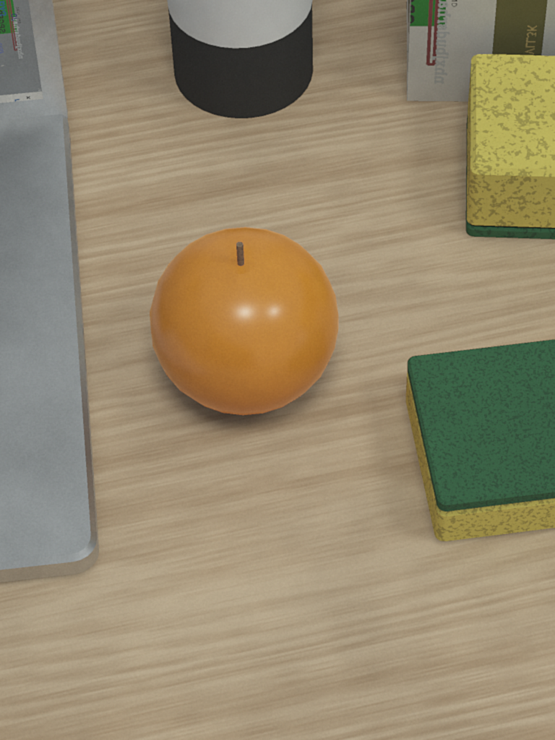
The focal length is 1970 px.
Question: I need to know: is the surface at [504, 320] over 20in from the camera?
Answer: yes

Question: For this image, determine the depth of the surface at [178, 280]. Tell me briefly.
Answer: I'd estimate 27.6in.

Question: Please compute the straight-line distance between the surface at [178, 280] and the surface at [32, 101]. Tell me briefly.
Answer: I'd say 6.0in.

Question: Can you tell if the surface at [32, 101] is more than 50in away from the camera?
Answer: no

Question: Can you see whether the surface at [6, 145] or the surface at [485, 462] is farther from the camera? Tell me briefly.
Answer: the surface at [6, 145]

